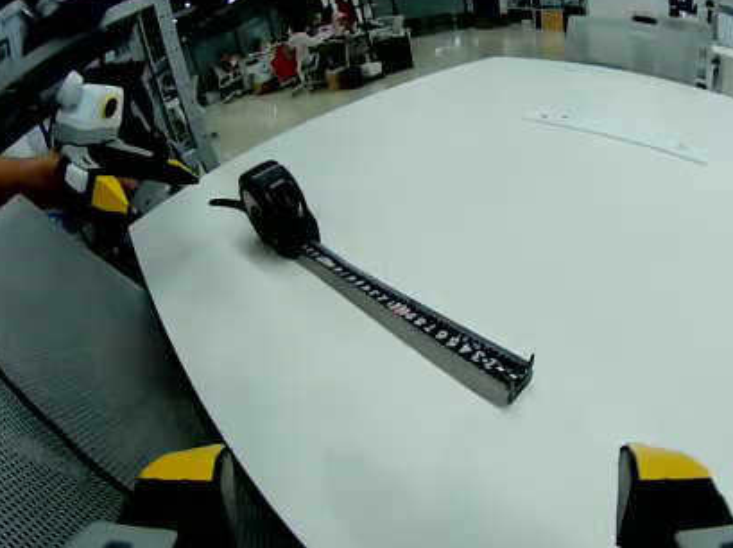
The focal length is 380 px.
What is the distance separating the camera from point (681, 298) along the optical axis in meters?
0.209

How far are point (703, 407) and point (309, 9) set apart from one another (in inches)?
273.67

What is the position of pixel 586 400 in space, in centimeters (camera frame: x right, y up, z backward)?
(12.4, -7.4, -18.2)

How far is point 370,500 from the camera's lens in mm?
176

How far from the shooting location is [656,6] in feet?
10.365

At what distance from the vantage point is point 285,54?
15.036 feet

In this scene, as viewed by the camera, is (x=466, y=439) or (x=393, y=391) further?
(x=393, y=391)

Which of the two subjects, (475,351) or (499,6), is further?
(499,6)

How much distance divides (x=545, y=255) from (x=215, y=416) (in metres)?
0.283

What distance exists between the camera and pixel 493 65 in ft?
3.066

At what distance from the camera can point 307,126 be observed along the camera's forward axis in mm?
748

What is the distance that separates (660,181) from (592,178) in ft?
0.287

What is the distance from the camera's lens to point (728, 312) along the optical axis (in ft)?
0.601

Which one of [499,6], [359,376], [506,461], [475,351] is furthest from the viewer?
[499,6]

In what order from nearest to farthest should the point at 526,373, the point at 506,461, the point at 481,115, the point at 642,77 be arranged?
the point at 506,461, the point at 526,373, the point at 481,115, the point at 642,77

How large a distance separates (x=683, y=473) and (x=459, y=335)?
16.9cm

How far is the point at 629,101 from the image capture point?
21.85 inches

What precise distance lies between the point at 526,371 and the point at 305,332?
0.535 feet

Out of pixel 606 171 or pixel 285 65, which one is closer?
pixel 606 171

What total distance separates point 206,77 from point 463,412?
6805 mm

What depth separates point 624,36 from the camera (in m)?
0.804

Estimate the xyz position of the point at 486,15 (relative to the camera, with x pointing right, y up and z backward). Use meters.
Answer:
(1.916, 4.595, -5.298)

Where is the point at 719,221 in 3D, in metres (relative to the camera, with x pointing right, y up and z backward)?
(0.348, 0.055, -0.254)
